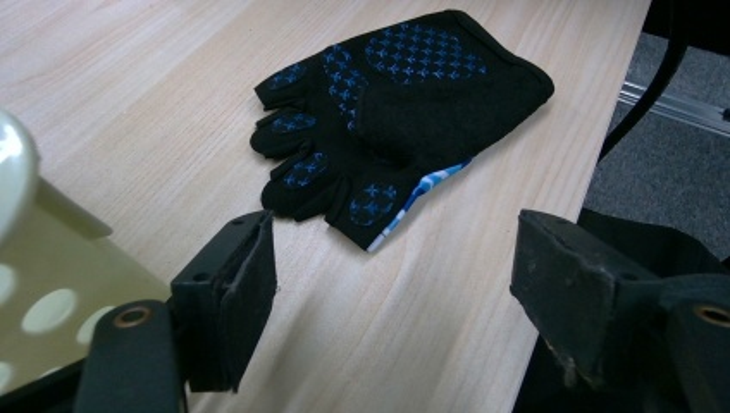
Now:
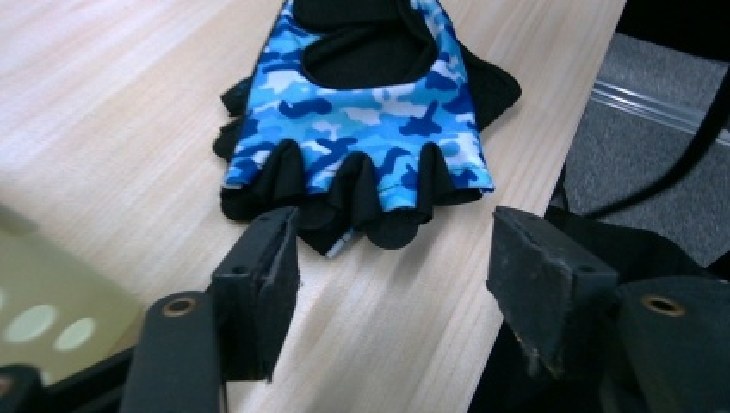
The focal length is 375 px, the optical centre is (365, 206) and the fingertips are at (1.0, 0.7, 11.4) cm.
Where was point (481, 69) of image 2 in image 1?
[515, 64]
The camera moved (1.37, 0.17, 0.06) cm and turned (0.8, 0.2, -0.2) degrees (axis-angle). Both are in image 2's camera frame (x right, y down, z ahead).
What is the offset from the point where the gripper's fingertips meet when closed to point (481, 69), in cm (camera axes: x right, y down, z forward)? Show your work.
In image 1: (515, 64)
Lens distortion: small
Without the rotation = (515, 64) rotated by (-0.8, -0.2, 0.2) degrees = (513, 71)
Shift in x = 513 - 481 = 32 px
Pixels from centre = 513 - 365 = 148 px
Depth = (focal length × move right - pixels from centre × move ahead) / shift = (375 × 1.37 - 148 × 0.06) / 32 = (513.75 - 8.88) / 32 = 504.87 / 32 = 15.8 cm
Right of the camera = (x - centre x) × depth / focal length = (481 - 365) × 15.8 / 375 = 4.9 cm
Down from the camera = (y - centre y) × depth / focal length = (69 - 206) × 15.8 / 375 = -5.8 cm
Offset = (right, down, depth) - fingertips = (4.9, -5.8, 15.8) - (1.0, 0.7, 11.4) = (3.9, -6.5, 4.4) cm
Between the fingers? no
